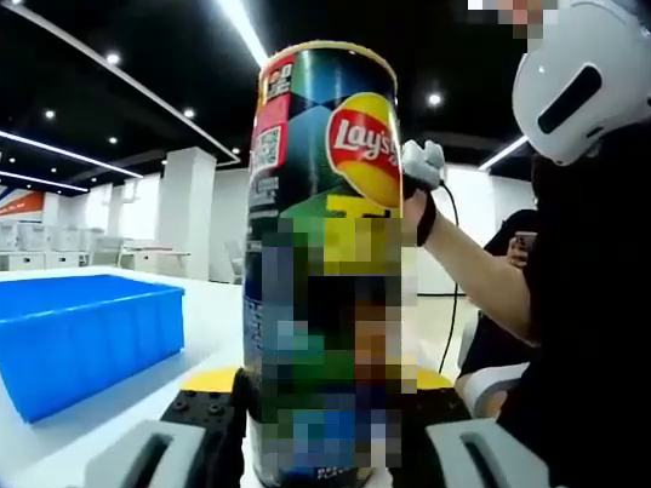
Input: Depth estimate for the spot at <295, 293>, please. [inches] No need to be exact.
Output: Maybe 3 in.
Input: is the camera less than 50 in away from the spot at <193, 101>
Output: no
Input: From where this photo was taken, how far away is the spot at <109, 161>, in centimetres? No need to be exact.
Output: Looks like 390 cm.
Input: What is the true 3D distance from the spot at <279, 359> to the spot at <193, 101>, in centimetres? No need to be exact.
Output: It comes to 378 cm.
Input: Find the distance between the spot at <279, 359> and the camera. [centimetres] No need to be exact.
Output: It's about 7 cm away.
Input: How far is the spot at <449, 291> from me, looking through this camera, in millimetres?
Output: Roughly 3927 mm from the viewpoint.
